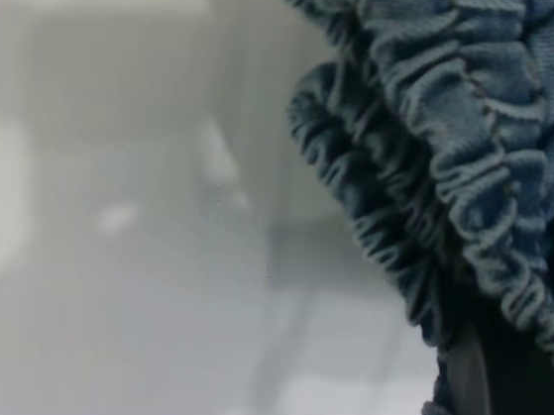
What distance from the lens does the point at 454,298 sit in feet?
0.413

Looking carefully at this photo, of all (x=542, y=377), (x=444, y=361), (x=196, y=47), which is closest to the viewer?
(x=542, y=377)

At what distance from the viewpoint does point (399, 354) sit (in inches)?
8.21

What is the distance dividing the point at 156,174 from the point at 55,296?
0.144 feet

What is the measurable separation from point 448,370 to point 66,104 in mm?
119

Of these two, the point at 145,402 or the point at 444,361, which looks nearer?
the point at 444,361

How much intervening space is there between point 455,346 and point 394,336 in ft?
0.284

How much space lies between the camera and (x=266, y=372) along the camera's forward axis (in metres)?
0.194

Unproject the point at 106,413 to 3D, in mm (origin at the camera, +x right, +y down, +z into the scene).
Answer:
(-50, 60, 179)

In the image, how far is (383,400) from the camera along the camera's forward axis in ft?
0.682

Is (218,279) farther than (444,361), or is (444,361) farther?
(218,279)

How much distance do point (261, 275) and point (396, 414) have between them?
2.81 inches

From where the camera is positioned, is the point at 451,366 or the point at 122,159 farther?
the point at 122,159

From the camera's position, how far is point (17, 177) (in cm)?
16.6

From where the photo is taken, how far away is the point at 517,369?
0.321 feet

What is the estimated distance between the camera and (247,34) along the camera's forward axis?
7.08 inches

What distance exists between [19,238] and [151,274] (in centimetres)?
3.7

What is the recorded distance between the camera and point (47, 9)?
163 millimetres

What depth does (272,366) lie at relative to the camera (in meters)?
0.194

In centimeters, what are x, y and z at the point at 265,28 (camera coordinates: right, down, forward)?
(-0.4, -5.4, 18.1)

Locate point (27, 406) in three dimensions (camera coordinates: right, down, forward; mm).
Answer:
(-70, 56, 172)

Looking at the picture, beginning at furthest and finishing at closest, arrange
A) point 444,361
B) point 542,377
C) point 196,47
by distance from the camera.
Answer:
point 196,47 > point 444,361 > point 542,377

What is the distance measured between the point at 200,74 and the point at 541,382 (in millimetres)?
123
